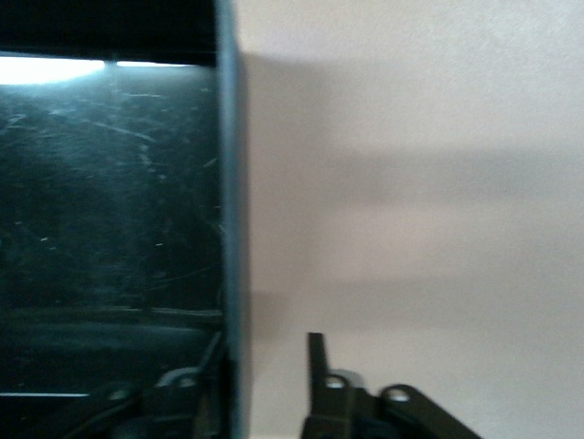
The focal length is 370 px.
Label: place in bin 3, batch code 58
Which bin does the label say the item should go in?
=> Bin 3
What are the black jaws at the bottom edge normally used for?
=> They are used for gripping and picking up objects.
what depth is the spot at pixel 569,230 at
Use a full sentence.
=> The photo places the spot at pixel 569,230 at a depth of 215 mm.
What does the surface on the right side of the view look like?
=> It is a plain, pale surface with soft shadows across it.
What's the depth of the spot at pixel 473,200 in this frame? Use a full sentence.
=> The estimated depth of the spot at pixel 473,200 from the camera is 210 mm.
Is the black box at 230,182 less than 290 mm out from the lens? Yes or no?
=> yes
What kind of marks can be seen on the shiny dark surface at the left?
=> Light scratches and specks
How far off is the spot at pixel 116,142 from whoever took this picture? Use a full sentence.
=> The spot at pixel 116,142 appears at a camera distance of 204 mm.
